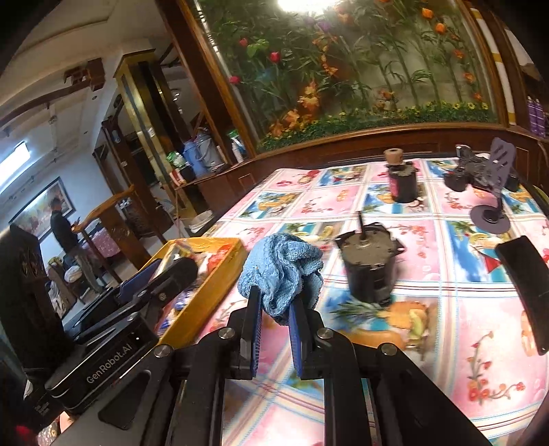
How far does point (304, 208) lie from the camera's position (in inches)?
17.80

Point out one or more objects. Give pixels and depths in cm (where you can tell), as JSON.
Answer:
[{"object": "dark motor", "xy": [367, 261], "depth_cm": 18.0}, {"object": "small dark bottle", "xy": [401, 178], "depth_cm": 30.2}, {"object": "person", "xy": [65, 233]}, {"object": "phone stand", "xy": [501, 166]}, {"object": "floral tablecloth", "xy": [463, 309]}, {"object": "black gadget", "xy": [463, 172]}]

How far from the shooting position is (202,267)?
1.165 ft

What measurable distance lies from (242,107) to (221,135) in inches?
12.23

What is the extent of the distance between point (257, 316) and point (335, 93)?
1.382 m

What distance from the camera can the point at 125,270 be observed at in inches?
108.91

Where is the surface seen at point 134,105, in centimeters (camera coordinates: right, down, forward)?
(-159.0, -152.6, 170.6)

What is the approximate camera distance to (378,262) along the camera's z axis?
0.174 m

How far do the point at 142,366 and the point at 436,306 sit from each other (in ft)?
0.789

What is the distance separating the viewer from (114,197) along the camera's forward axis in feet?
3.023

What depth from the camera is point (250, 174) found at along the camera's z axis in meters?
1.628

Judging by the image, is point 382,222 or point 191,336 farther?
point 382,222

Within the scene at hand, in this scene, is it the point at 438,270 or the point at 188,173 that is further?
the point at 188,173

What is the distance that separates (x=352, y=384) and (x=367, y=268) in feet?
0.476

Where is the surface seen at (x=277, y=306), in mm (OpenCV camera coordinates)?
(3, 36, 105)

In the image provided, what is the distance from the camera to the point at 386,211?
0.328 metres

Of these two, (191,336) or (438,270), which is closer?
(438,270)

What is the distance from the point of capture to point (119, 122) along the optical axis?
9.072ft
